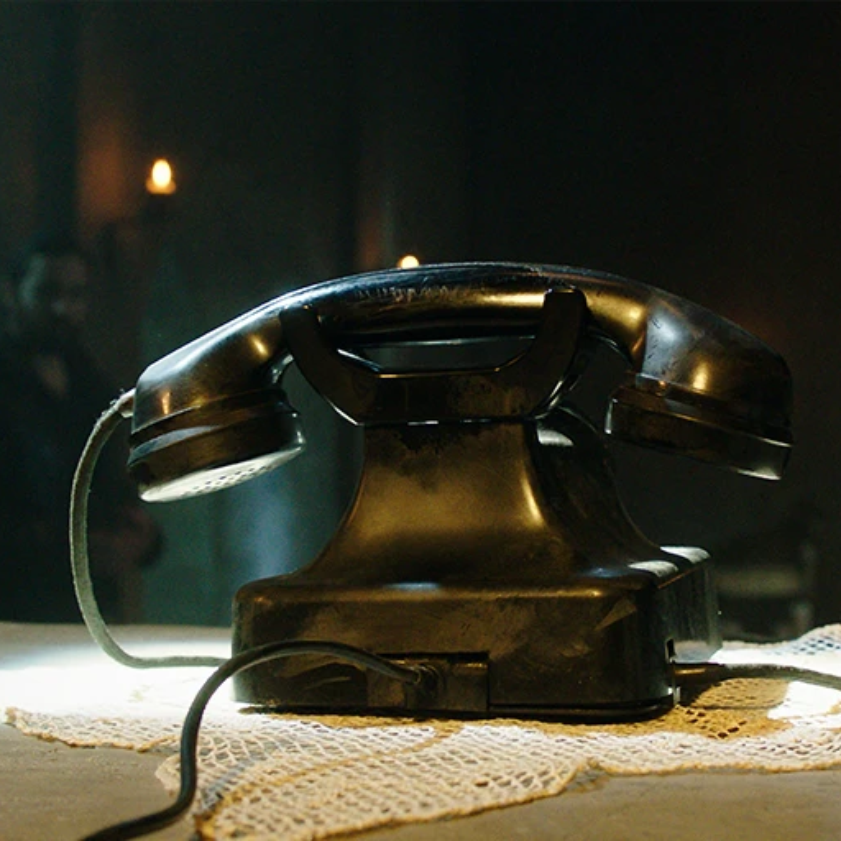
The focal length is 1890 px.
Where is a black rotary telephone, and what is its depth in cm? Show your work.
Location: (472, 487)
Endpoints: (128, 467), (774, 477)
Apparent span = sqrt((774 - 128)**2 + (477 - 467)**2) = 646 px
Actual span ~ 23.5 cm
Distance = focal length * actual span / apparent span = 1890 * 23.5 / 646 = 68.8 cm
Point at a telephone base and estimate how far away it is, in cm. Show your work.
Location: (485, 641)
Endpoints: (237, 651), (718, 638)
Apparent span = sqrt((718 - 237)**2 + (651 - 638)**2) = 481 px
Actual span ~ 16.4 cm
Distance = focal length * actual span / apparent span = 1890 * 16.4 / 481 = 64.4 cm
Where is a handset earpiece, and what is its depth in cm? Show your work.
Location: (695, 427)
Endpoints: (608, 401), (787, 459)
Apparent span = sqrt((787 - 608)**2 + (459 - 401)**2) = 188 px
Actual span ~ 6.6 cm
Distance = focal length * actual span / apparent span = 1890 * 6.6 / 188 = 66.4 cm
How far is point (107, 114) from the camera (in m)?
1.038
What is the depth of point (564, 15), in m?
0.974
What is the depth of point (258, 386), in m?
0.714
